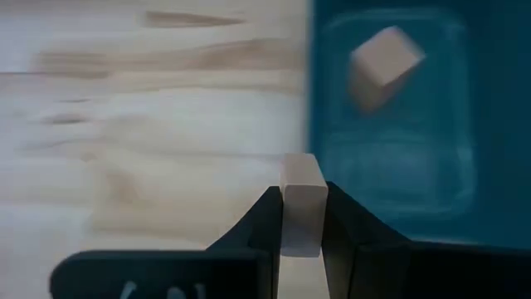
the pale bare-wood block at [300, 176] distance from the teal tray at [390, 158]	6 in
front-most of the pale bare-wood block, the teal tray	the pale bare-wood block
